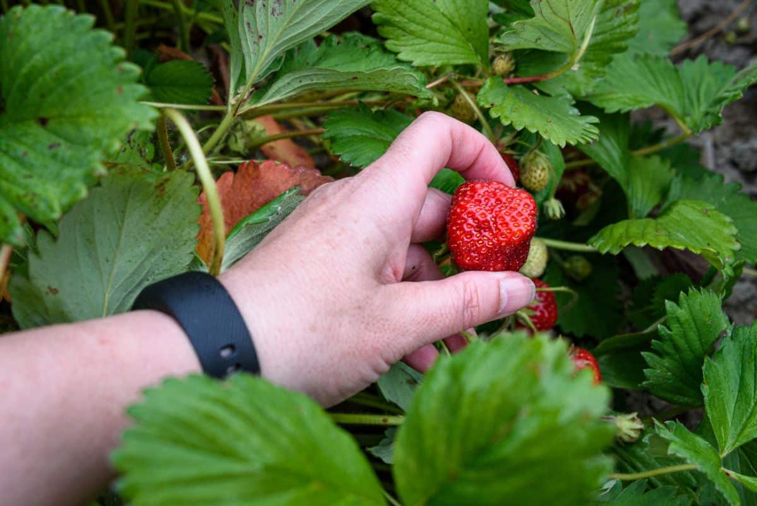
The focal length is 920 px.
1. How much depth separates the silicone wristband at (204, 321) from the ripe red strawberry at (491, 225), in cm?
6.6
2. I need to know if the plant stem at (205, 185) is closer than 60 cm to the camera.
Yes.
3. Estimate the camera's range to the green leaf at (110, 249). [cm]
40.1
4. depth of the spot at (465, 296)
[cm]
40.5
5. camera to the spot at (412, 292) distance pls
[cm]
39.7
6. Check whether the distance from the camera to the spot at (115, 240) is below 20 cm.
No.
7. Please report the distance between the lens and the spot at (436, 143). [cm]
42.0
